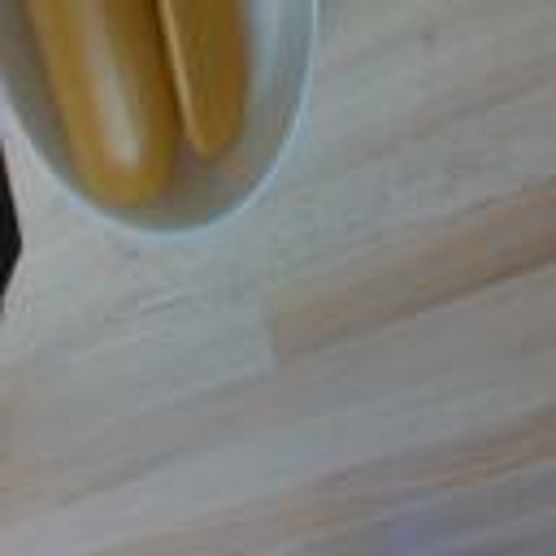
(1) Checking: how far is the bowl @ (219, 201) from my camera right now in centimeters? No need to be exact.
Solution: The camera's distance to the bowl @ (219, 201) comes out to 20 cm.
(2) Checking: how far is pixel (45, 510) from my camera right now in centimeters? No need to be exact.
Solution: Pixel (45, 510) has a depth from the camera of 34 cm.
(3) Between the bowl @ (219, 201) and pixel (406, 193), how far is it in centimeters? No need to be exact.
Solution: In the real scene, pixel (406, 193) and the bowl @ (219, 201) are separated by 10 cm, point to point.
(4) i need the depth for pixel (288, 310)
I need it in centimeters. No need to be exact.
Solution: The depth of pixel (288, 310) is 28 cm.
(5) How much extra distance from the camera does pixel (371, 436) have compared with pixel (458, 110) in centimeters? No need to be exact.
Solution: From the viewpoint, pixel (371, 436) is farther than pixel (458, 110) by approximately 8 cm.
